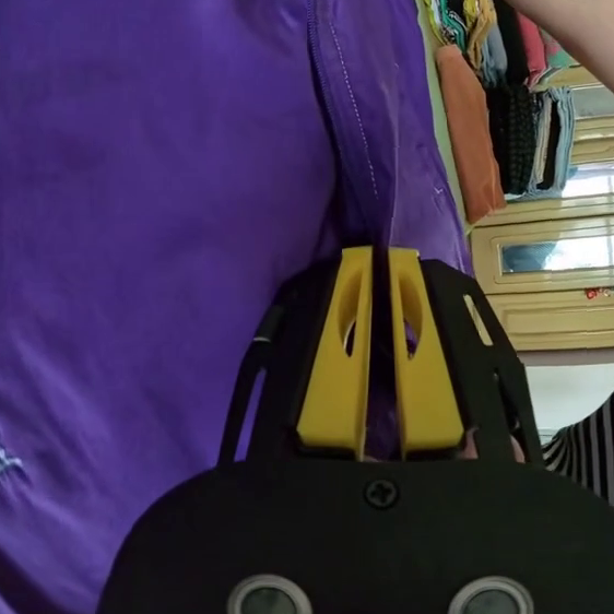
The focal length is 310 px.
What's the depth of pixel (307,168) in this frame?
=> about 156 millimetres
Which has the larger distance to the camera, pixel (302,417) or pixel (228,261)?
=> pixel (228,261)
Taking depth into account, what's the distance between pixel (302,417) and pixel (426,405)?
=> about 30 millimetres
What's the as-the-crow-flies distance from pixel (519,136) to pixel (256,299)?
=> about 1128 millimetres
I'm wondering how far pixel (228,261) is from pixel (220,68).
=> about 88 millimetres
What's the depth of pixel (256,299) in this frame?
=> about 133 millimetres
